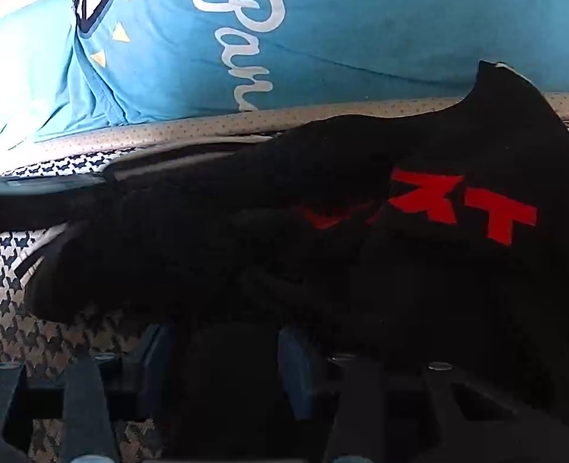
- Distance from camera to the surface at (434, 31): does it exceed 100 mm? True or false?
- True.
- Verify: the surface at (79, 346) has smaller depth from the camera than the surface at (257, 104). True or false?
- True.
- How far does the surface at (72, 30) lie from the point of view of this shot?
- I'd estimate 389 mm.
- Depth check: which is nearer the camera, the surface at (289, 14) or the surface at (27, 67)?
- The surface at (289, 14), it seems.
- Work out how far the surface at (180, 43) is from the camera's viewpoint.
- Maybe 379 mm.
- Straight-line distance, the surface at (72, 30) to the surface at (180, 43)?
- My estimate is 127 mm.
